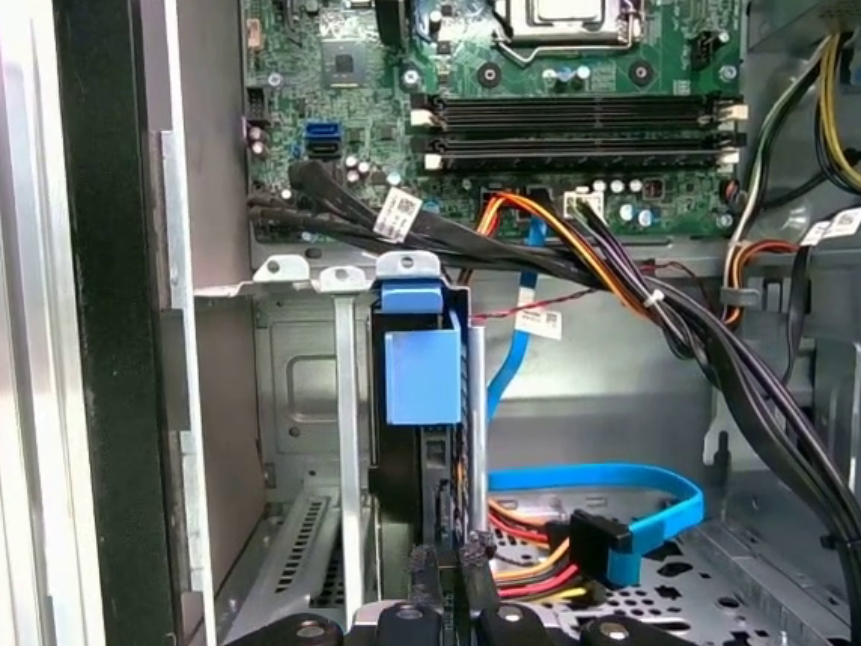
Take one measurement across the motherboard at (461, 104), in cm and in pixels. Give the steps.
True size ~ 23.5 cm
Endpoints: (247, 104), (741, 104)
Size in pixels = 741 - 247 = 494 px
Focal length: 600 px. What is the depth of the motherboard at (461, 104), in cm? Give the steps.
Depth = focal length * true size / size in pixels = 600 * 23.5 / 494 = 28.5 cm
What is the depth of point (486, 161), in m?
0.276
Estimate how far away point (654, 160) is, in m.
0.284
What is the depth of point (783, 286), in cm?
26.0
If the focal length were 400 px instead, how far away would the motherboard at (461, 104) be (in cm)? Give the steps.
Depth = focal length * true size / size in pixels = 400 * 23.5 / 494 = 19.0 cm
